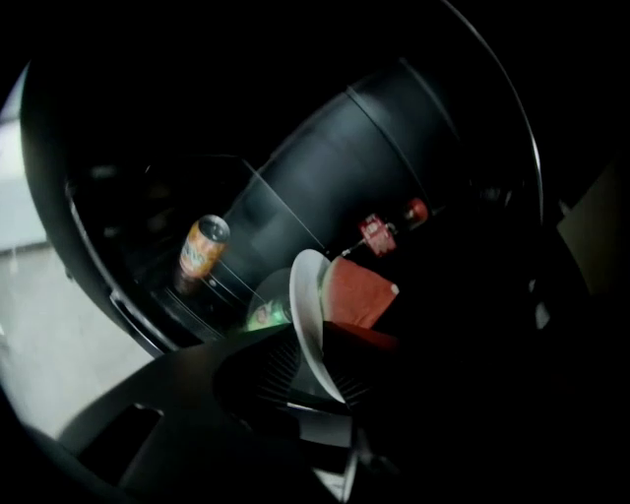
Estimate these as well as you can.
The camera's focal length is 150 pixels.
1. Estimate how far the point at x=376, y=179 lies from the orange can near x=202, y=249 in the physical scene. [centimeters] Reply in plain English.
Around 30.8 centimeters.
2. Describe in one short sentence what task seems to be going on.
A gripper seems to be handling a white plate next to a piece of watermelon.
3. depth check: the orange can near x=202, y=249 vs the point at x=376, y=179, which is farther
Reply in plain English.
The point at x=376, y=179, it's more distant.
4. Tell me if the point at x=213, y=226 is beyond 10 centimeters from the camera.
Yes
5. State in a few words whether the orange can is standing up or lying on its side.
Standing upright
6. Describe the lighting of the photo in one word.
Dark
